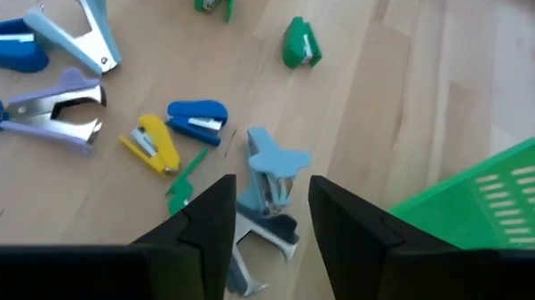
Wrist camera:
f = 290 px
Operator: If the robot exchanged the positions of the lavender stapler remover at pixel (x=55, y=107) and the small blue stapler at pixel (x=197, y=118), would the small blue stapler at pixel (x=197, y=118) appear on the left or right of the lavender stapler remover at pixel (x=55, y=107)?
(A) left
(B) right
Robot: (A)
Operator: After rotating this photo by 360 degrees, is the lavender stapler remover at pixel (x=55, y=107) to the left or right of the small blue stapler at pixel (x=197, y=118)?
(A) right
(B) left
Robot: (B)
